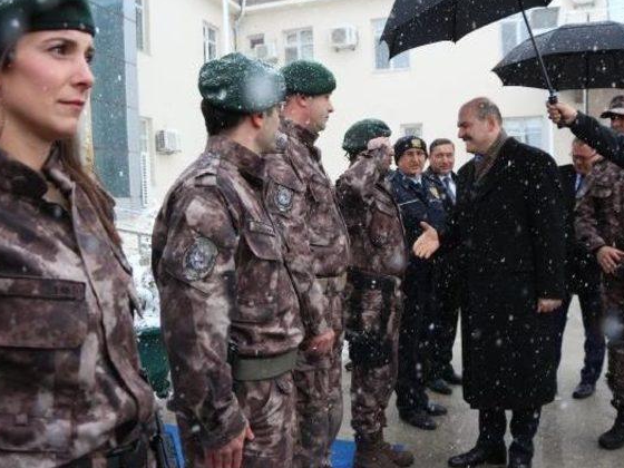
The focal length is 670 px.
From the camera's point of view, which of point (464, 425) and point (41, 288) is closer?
point (41, 288)

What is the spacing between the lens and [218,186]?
2.23 metres

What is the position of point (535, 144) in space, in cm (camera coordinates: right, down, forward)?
(525, -211, 1569)

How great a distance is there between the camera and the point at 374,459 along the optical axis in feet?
13.3

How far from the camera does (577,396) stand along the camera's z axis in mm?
5411

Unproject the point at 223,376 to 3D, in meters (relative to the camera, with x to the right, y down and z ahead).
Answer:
(-0.27, 0.43, 2.04)

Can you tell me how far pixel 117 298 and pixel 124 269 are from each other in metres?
0.10

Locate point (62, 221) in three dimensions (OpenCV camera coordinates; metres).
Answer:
(-0.56, -0.03, 1.50)

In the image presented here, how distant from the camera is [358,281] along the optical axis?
14.5 ft

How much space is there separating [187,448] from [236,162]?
1.01 meters

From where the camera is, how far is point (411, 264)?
5468 millimetres

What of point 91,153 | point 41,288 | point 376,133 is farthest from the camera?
point 91,153

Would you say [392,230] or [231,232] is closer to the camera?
[231,232]

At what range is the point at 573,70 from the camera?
537 cm

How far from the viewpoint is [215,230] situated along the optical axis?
213 cm

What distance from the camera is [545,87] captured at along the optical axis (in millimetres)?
4849

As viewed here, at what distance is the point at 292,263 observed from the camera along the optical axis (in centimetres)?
294

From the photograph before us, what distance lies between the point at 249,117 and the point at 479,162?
2121 millimetres

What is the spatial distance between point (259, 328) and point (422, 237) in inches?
92.3

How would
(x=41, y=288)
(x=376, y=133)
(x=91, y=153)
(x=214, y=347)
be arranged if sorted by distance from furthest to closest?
(x=91, y=153)
(x=376, y=133)
(x=214, y=347)
(x=41, y=288)

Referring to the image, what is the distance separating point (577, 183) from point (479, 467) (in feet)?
8.83

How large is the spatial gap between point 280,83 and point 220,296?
0.92 metres
